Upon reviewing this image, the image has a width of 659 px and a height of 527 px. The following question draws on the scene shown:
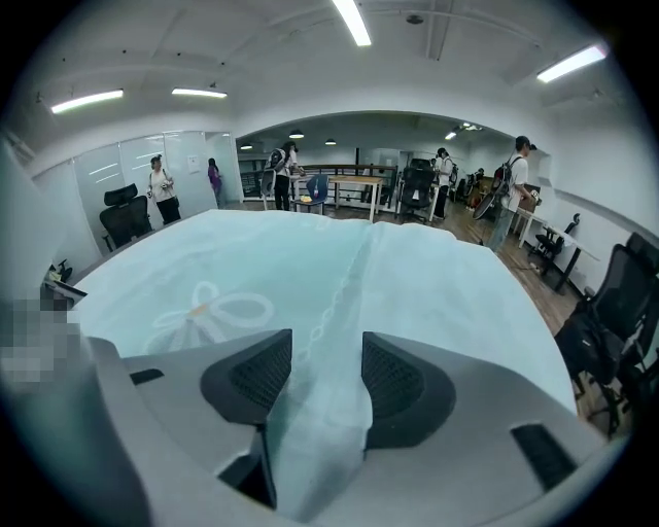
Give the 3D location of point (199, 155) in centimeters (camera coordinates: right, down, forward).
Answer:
(-328.6, -266.1, 289.9)

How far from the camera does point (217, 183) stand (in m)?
3.603

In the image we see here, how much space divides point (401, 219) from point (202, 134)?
5265 millimetres

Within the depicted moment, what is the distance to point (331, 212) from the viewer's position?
3.119 metres

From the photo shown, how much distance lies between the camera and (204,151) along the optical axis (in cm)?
298.4

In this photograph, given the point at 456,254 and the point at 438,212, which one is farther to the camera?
the point at 438,212

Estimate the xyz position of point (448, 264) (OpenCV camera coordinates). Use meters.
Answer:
(0.217, 0.009, 0.238)

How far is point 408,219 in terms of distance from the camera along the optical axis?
2830 millimetres

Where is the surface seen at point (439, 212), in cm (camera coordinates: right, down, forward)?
(249.8, -103.6, 296.1)

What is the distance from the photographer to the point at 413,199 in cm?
235.9

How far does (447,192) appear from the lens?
8.734ft

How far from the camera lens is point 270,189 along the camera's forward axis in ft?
7.434

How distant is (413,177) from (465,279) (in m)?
2.708

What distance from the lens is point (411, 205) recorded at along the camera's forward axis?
7.880 ft

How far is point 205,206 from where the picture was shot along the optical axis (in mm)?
3533

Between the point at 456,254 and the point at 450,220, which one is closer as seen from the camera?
the point at 456,254

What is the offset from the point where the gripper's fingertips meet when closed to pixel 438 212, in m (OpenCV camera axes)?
(2.489, -1.092, 2.871)

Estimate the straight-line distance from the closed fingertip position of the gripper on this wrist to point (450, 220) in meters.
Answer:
4.153

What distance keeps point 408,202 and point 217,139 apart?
16.895 feet

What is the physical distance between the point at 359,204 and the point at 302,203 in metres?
1.795

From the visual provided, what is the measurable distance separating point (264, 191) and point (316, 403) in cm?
272.5

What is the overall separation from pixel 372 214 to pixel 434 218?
5.872 ft
